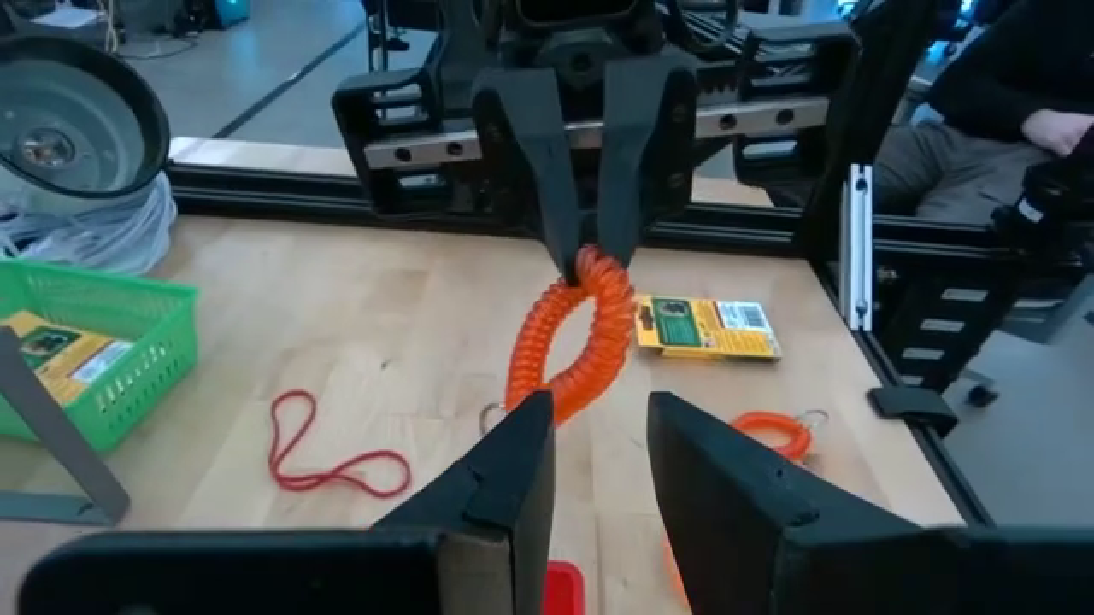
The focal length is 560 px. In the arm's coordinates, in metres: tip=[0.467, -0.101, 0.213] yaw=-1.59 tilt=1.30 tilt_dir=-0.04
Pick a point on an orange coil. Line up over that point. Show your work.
Orange coil: pixel (583, 381)
Going straight down, the gripper lands: below the picture
Offset right in the picture ~ -0.001 m
Offset up in the picture ~ 0.020 m
Picture right, in the arm's axes = (cos(yaw), sin(yaw)) = (cos(-1.59), sin(-1.59)) = (-0.019, -1.000)
Picture up, in the arm's axes = (-sin(yaw), cos(yaw)) = (1.000, -0.019)
Move = offset right * picture right + offset up * picture up = -0.001 * (-0.019, -1.000) + 0.020 * (1.000, -0.019) = (0.020, 0.001) m
New position = tip + move = (0.467, -0.101) + (0.020, 0.001) = (0.487, -0.100) m
Distance to move = sqrt(0.020**2 + 0.001**2) = 0.02002 m
Lined up already (within 0.02 m)? 0.02002 >= 0.02, so no
